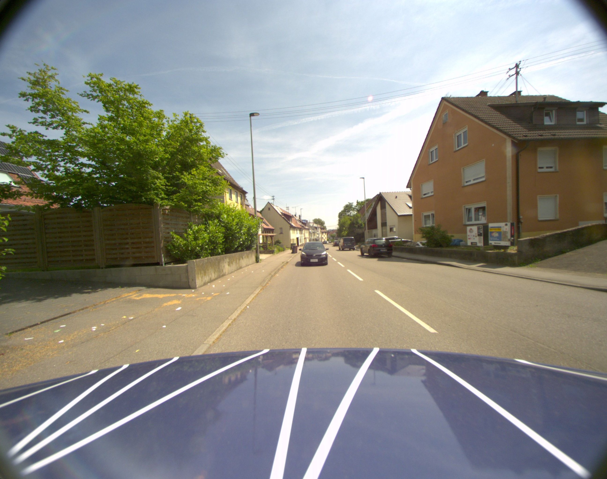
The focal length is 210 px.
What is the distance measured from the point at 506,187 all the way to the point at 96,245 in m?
19.7

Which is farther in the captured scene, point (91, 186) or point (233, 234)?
point (233, 234)

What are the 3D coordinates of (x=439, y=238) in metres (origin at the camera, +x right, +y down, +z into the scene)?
(9.54, -0.22, 15.03)

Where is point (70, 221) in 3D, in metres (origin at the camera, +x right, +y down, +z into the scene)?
(-7.50, -0.65, 6.83)

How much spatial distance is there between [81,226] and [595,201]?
25172 mm

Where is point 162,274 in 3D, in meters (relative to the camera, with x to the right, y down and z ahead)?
(-4.40, 1.01, 6.60)

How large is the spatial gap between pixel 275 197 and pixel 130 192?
38.1 metres

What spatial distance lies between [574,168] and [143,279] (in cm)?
2233

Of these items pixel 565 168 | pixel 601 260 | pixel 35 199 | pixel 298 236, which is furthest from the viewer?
pixel 298 236

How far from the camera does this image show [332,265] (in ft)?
45.2

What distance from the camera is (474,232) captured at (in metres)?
10.9

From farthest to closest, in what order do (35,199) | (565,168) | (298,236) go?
(298,236)
(565,168)
(35,199)

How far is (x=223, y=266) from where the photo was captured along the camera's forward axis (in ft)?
29.1

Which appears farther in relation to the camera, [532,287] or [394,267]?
[394,267]

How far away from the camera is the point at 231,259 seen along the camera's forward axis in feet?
32.1

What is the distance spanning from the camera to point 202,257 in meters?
8.31

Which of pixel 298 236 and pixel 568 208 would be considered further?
pixel 298 236

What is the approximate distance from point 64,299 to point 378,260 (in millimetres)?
15437

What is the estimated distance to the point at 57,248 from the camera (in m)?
6.86

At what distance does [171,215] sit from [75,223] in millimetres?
2772

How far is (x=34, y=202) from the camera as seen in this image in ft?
20.5

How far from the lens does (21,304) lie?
16.8 ft

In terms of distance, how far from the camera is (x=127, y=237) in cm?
670
